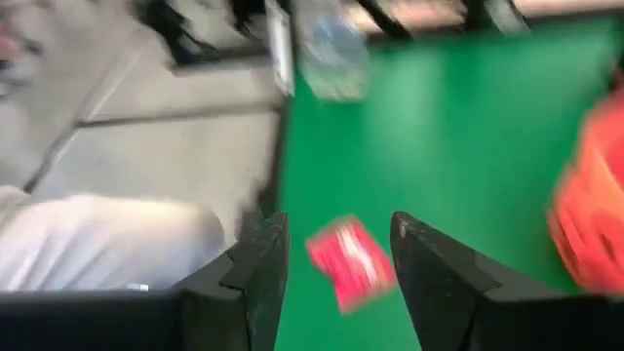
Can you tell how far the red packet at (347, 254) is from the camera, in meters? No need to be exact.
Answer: Somewhere near 0.36 m.
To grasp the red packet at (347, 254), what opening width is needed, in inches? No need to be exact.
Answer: Maybe 3 in.
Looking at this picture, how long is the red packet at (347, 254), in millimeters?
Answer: Maybe 95 mm.
